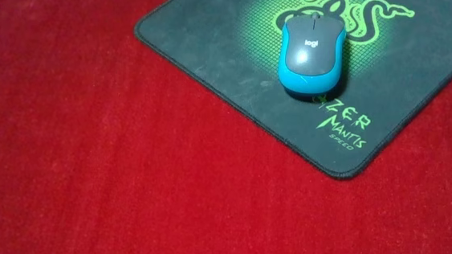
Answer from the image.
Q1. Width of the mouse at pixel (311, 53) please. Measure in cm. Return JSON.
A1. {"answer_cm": 5.5}

